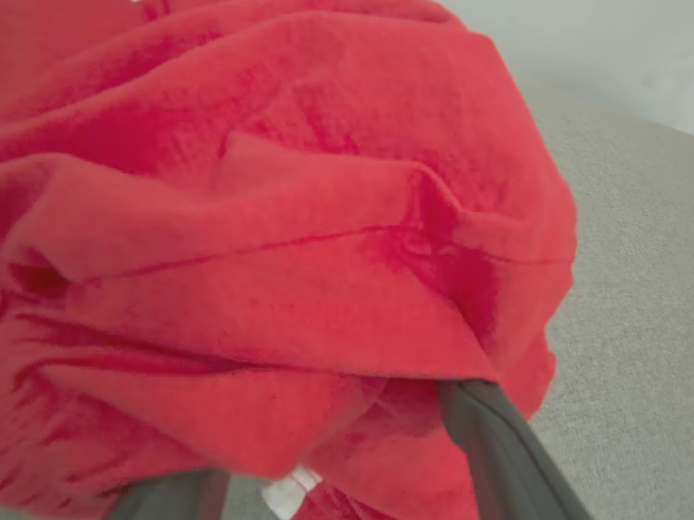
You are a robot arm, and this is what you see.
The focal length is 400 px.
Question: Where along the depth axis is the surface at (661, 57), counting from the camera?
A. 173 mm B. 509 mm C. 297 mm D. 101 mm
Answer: B

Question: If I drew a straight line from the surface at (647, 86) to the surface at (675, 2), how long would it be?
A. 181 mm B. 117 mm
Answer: B

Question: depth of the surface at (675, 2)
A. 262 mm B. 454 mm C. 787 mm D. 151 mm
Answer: B

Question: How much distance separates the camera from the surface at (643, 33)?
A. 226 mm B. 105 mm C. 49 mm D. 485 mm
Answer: D

